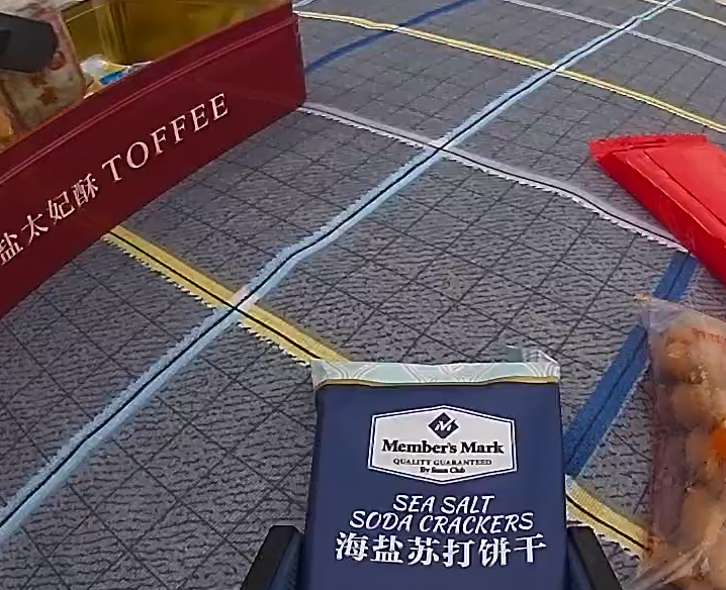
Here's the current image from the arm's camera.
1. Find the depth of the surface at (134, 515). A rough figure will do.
0.13 m
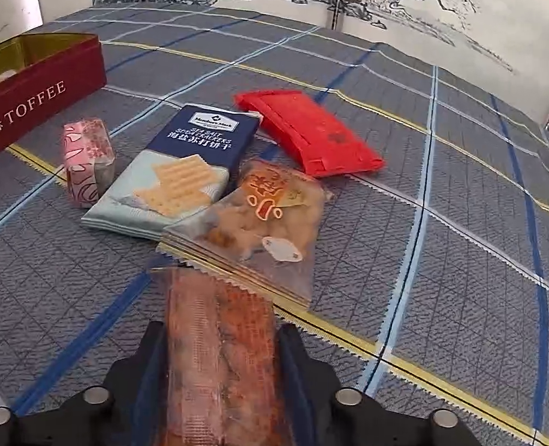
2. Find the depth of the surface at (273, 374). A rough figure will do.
0.10 m
